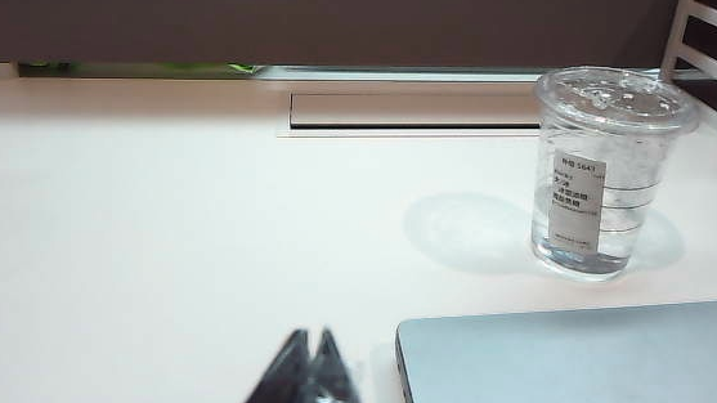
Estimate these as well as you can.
From the camera's view, does the cup lid add to the count of things on the gripper's right side? yes
Scanning the photo from its right edge to its left, does the centre come before or after the cup lid? after
If only the right half of the picture were kept, would the laptop be cropped out? no
Does the left half of the photo contain less or more of the laptop than the right half? less
